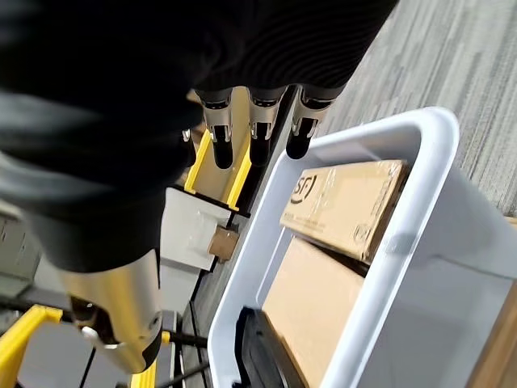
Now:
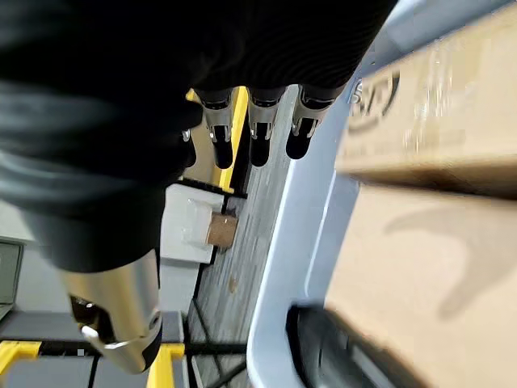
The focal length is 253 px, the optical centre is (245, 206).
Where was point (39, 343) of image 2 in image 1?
[61, 311]
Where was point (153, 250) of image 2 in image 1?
on the gripper
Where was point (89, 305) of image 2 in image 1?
on the gripper
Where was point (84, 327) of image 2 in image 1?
on the gripper
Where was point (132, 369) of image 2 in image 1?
on the gripper
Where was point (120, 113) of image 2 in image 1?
on the gripper
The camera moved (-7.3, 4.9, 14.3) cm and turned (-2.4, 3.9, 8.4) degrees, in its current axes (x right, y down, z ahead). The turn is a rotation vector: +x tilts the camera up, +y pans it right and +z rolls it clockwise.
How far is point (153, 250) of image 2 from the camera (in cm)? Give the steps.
Match in image 1: it moves with the camera, so can't triangulate
Depth by eye ≈ 6.5 cm
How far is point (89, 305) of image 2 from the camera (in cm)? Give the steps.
Match in image 1: it moves with the camera, so can't triangulate
Depth by eye ≈ 6.2 cm
